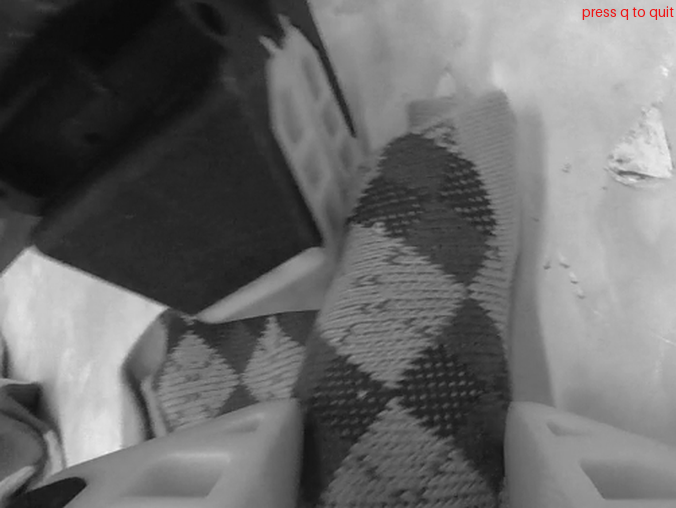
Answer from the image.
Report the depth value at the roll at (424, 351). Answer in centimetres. 9.4
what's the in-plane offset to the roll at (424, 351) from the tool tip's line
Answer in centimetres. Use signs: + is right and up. +0.3, +1.2
